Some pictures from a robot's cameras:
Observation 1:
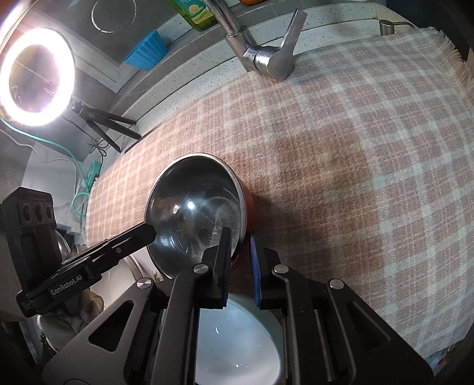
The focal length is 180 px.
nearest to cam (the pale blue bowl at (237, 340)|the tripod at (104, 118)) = the pale blue bowl
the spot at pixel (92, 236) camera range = 35.7 cm
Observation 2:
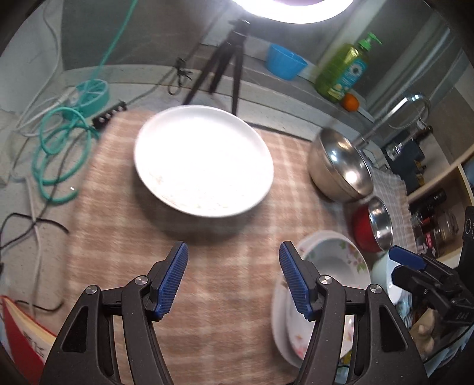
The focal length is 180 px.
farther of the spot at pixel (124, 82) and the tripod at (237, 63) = the spot at pixel (124, 82)
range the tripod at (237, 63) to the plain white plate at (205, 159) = 18.8 cm
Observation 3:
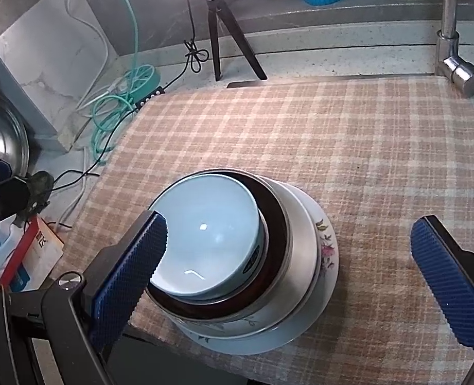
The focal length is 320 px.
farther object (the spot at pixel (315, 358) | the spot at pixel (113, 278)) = the spot at pixel (315, 358)
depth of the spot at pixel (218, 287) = 21.9 cm
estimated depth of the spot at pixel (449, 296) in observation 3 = 7.8 cm
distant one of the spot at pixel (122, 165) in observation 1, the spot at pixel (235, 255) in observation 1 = the spot at pixel (122, 165) in observation 1
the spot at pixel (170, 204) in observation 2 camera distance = 16.8 cm
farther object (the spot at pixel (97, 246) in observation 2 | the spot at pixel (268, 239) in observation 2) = the spot at pixel (268, 239) in observation 2
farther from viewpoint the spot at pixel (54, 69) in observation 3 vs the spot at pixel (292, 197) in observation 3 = the spot at pixel (54, 69) in observation 3
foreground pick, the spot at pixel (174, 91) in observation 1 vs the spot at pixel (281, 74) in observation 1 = the spot at pixel (281, 74) in observation 1
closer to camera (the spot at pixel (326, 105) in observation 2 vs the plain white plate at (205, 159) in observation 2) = the plain white plate at (205, 159) in observation 2
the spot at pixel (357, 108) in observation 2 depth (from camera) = 46.0 cm
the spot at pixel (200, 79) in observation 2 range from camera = 28.1 cm
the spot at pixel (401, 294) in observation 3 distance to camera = 27.2 cm
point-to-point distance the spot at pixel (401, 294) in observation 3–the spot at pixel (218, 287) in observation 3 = 18.1 cm
